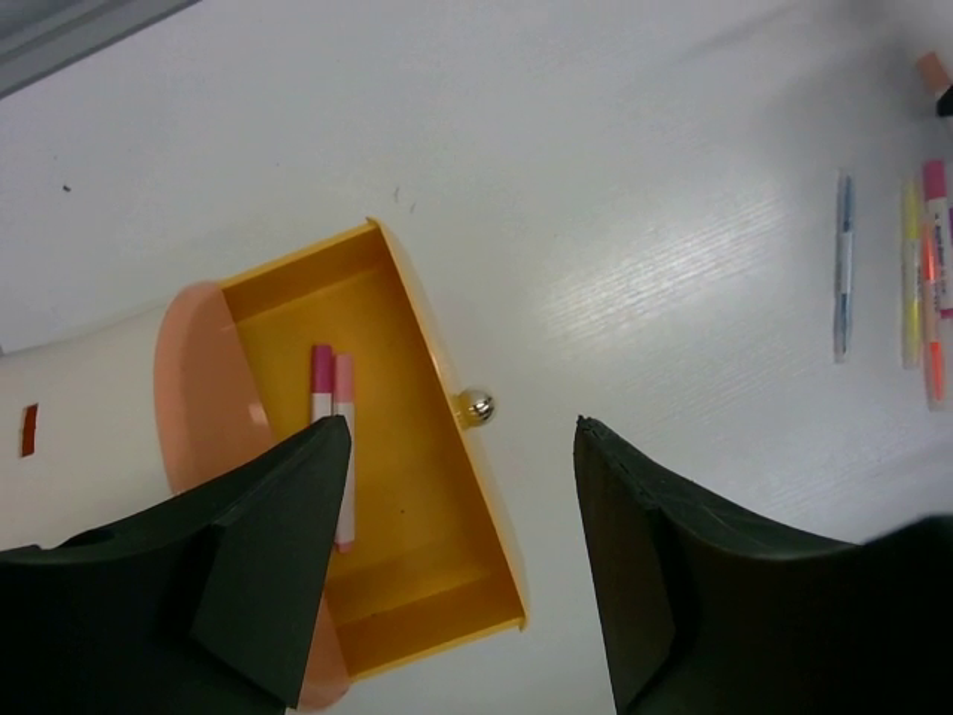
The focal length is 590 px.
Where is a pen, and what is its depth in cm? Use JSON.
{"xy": [845, 227], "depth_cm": 45.4}
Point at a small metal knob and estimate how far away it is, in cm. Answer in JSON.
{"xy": [478, 405], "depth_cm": 32.2}
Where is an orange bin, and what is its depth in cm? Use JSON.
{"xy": [425, 584], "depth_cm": 36.1}
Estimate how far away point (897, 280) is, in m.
0.453
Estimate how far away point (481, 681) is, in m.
0.460
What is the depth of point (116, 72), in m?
0.473
